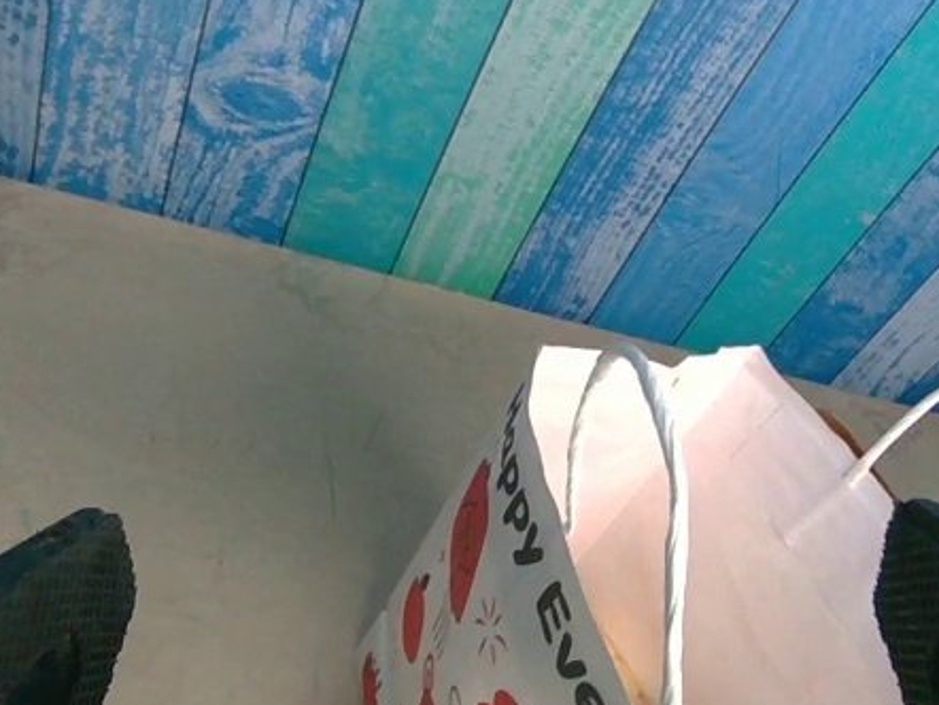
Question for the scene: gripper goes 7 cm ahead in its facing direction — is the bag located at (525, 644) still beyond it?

Yes

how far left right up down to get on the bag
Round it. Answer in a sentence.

Getting the TCP in line with the bag takes 1 cm to the right and 15 cm down.

